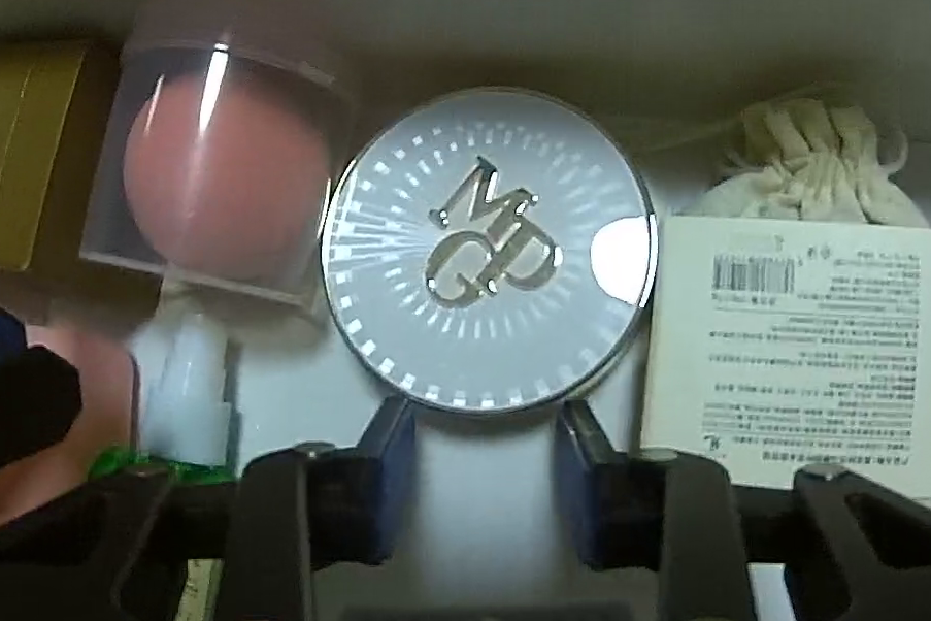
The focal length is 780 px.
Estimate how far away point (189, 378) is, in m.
0.184
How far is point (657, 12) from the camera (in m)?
0.146
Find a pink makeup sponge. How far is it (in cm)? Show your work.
Location: (228, 189)
Endpoints: (199, 274), (249, 75)
Apparent size = sqrt((249 - 199)**2 + (274 - 75)**2) = 205 px
Actual size ~ 4.6 cm
Distance from the camera = focal length * actual size / apparent size = 780 * 4.6 / 205 = 17.5 cm
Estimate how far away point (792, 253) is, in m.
0.155
